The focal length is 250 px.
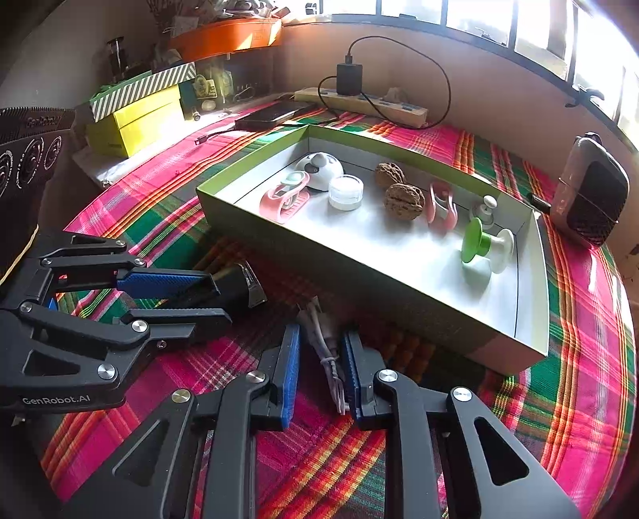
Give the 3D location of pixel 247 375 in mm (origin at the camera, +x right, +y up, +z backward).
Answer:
(-25, -38, -79)

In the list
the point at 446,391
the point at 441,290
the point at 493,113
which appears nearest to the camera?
the point at 446,391

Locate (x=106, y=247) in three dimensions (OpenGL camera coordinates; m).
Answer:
(-0.130, 0.013, -0.109)

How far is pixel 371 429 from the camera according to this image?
66 millimetres

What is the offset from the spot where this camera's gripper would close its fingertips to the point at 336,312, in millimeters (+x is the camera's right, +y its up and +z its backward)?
(9, 12, -6)

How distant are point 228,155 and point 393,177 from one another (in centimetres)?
19.8

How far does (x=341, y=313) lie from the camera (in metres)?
0.14

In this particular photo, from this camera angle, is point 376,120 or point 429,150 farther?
point 376,120

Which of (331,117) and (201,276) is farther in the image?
(331,117)

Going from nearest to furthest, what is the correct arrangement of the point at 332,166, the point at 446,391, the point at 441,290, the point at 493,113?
1. the point at 446,391
2. the point at 441,290
3. the point at 332,166
4. the point at 493,113

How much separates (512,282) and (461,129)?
393 mm

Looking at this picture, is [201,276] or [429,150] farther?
[429,150]

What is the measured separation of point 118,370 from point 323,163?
20.1cm

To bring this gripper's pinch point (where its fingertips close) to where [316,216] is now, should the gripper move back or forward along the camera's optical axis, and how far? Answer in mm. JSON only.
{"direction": "forward", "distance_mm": 56}

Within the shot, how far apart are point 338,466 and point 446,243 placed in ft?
0.54

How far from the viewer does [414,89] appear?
0.38 meters

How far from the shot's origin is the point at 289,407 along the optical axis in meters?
0.07

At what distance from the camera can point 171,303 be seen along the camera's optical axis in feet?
0.39

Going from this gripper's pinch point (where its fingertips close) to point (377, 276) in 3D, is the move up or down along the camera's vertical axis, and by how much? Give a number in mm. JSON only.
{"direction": "up", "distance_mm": 32}

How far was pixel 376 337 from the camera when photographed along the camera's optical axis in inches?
5.00

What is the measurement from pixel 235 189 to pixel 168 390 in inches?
6.13

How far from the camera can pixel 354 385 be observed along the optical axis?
0.246 feet

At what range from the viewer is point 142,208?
0.677 ft

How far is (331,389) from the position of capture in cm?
10.8

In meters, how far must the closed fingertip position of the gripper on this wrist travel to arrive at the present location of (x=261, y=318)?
0.03

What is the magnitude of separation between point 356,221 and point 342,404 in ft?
0.42

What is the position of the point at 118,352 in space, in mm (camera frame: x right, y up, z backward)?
(-77, -33, -68)
